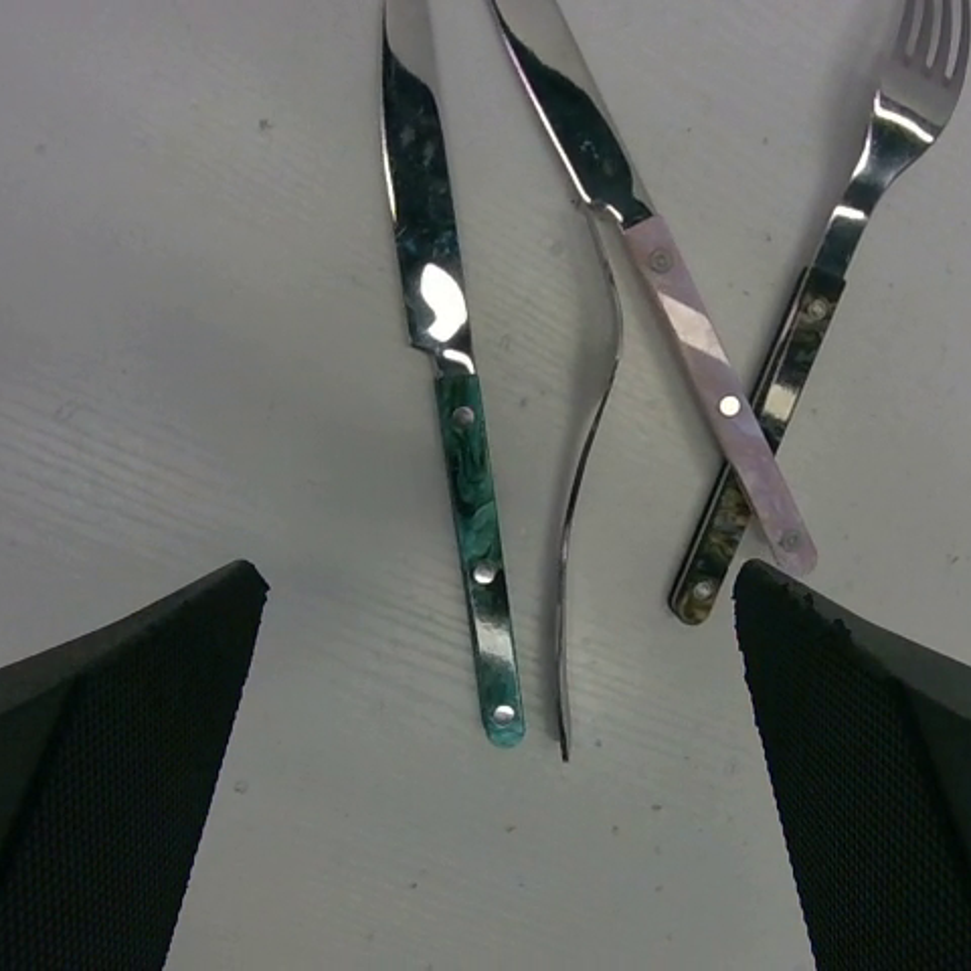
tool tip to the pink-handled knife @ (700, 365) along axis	9.8 centimetres.
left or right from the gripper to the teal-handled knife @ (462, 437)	Left.
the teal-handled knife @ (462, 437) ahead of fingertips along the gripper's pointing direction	8.1 centimetres.
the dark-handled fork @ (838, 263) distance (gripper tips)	16.2 centimetres.
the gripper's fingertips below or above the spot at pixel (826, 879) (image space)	Above.
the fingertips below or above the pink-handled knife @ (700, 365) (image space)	Below.
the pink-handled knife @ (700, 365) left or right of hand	Right.
